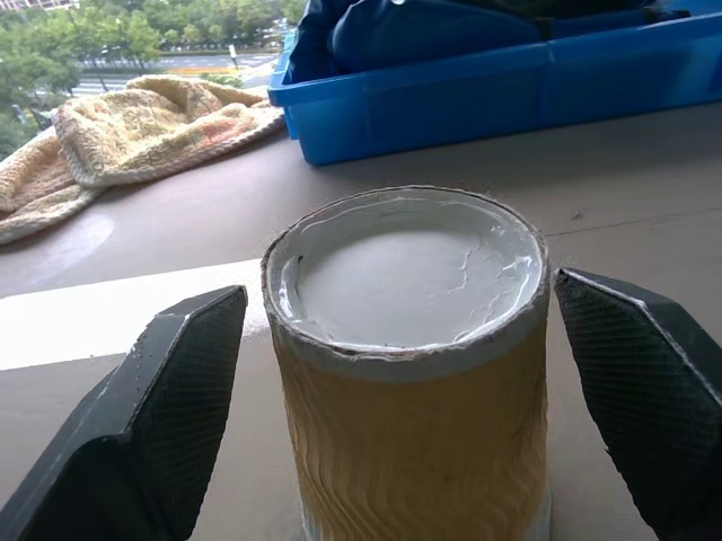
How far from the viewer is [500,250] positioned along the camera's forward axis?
0.276ft

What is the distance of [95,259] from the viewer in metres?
0.283

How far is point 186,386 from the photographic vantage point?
6.9 cm

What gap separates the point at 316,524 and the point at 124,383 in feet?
0.198

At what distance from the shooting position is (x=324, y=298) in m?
0.081

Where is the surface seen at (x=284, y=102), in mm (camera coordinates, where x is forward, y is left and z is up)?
(291, 50, 110)

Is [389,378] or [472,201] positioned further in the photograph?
[472,201]

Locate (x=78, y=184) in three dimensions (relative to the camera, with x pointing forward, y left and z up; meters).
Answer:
(0.364, 0.234, 0.071)

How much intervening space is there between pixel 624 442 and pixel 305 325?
2.23 inches

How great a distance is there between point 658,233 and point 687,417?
0.183 m

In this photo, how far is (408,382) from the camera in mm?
67

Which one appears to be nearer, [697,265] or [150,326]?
[150,326]

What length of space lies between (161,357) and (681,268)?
0.207m

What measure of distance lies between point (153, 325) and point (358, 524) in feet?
0.179

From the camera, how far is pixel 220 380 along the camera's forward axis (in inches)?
3.27

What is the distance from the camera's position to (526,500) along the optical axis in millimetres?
91

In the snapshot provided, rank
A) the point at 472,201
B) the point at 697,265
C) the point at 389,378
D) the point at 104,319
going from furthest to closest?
1. the point at 104,319
2. the point at 697,265
3. the point at 472,201
4. the point at 389,378

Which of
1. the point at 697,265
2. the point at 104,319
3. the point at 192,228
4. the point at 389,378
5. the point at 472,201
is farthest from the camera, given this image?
the point at 192,228

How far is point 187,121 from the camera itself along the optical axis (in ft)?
1.452

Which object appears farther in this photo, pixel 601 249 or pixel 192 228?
pixel 192 228

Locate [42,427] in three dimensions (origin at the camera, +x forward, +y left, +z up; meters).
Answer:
(0.170, 0.124, -0.061)

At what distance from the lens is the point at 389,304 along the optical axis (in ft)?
0.257

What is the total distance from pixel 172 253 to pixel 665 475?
269 mm
